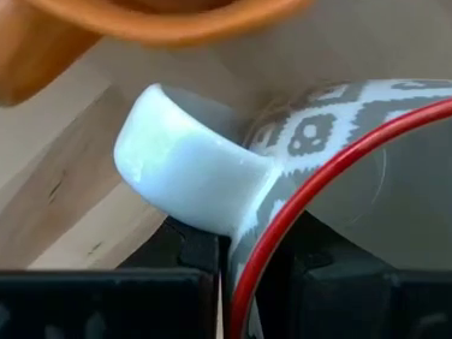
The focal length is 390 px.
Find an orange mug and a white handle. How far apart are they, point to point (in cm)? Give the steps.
Orange mug: pixel (63, 6), depth ≈ 7.1 cm
White handle: pixel (191, 171), depth ≈ 7.0 cm
Offset across the image ≈ 3.8 cm
Depth offset = 7.1 - 7.0 = 0.1 cm
Straight-line distance = sqrt(offset across the image^2 + depth offset^2) = sqrt(3.8^2 + 0.1^2) = 3.8 cm
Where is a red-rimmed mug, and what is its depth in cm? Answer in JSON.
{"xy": [445, 186], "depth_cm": 11.2}
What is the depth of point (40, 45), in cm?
9.0
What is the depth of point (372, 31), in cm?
17.0
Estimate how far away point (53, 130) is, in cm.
22.0
